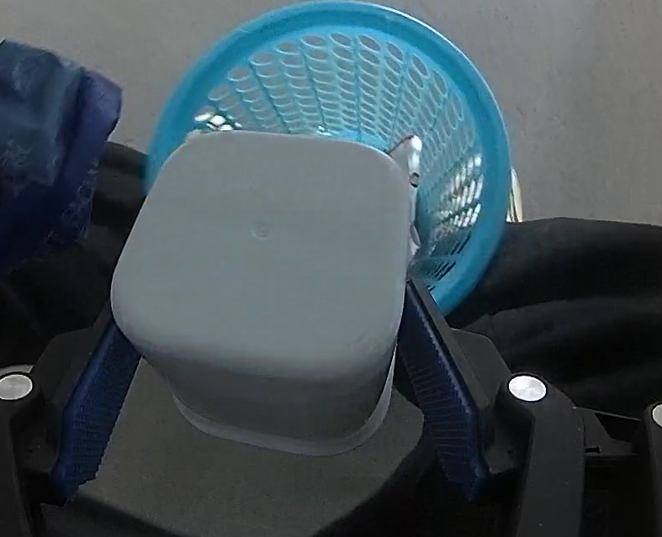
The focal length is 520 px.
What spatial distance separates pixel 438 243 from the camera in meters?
0.479

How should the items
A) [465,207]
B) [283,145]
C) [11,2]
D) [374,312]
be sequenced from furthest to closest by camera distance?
[11,2], [465,207], [283,145], [374,312]

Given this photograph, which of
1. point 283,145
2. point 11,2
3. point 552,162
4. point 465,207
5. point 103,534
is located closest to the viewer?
point 283,145

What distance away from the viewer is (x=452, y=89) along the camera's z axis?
38.0 centimetres

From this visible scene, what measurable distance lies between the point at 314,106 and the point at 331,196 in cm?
44.1

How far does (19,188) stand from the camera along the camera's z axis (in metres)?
0.142

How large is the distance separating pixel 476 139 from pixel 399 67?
99 millimetres

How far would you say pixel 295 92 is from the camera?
48.0 centimetres

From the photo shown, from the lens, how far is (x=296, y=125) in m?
0.543

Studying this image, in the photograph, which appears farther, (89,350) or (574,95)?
(574,95)

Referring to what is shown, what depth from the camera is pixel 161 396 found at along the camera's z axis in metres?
0.618

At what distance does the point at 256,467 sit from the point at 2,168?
546mm

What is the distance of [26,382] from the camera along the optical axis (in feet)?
0.254

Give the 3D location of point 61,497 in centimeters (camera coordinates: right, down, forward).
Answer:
(-4.0, 3.9, 6.8)

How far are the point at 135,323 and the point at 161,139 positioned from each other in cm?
31.9

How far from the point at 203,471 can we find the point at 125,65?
22.43 inches

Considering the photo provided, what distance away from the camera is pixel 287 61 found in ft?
1.394

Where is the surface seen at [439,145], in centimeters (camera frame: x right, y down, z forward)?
(10.5, -11.3, 47.3)

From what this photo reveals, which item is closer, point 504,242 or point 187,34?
point 504,242

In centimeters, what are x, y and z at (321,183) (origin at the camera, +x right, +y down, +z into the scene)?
(-0.2, -1.7, 10.4)

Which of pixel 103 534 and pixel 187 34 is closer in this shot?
pixel 103 534

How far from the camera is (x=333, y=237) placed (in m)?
0.098

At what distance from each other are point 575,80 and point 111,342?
676 millimetres
